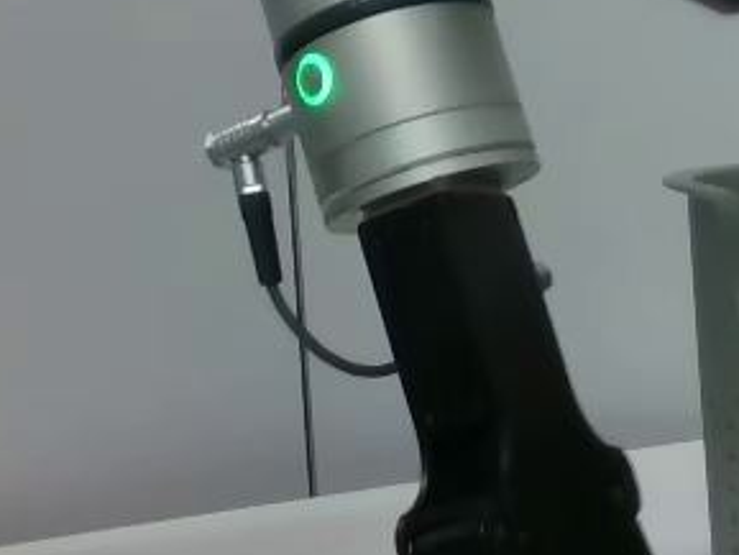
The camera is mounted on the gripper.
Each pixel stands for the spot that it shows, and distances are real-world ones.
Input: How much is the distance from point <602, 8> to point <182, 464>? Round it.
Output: They're about 0.35 m apart.
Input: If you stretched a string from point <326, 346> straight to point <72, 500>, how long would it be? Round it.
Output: Looks like 0.16 m.
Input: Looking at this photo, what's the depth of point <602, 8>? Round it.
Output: Approximately 0.88 m.
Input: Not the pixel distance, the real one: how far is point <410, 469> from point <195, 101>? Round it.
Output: About 0.25 m.
